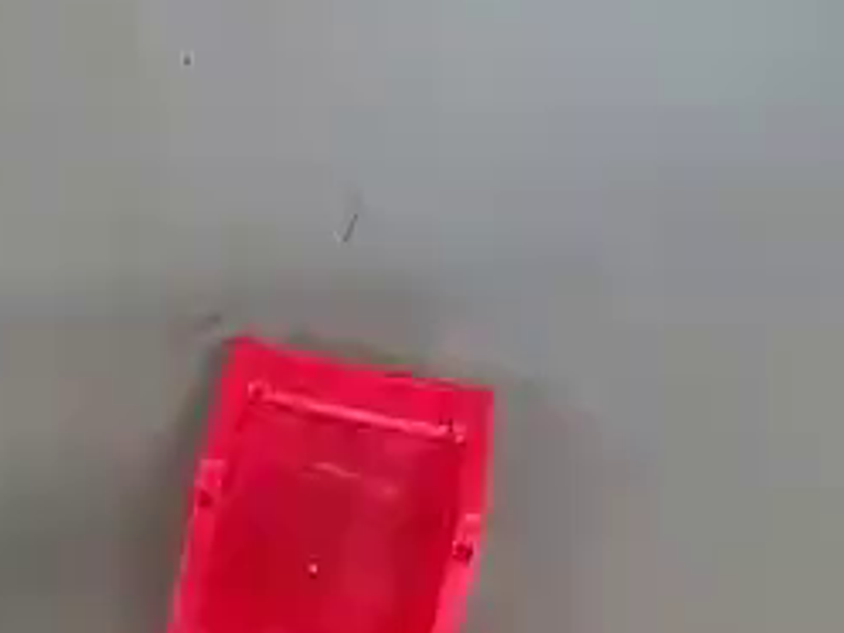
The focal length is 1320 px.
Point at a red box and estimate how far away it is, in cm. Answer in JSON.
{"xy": [342, 474], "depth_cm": 56.9}
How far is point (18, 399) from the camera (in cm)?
58.6
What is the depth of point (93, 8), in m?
0.568
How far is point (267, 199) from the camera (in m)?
0.575
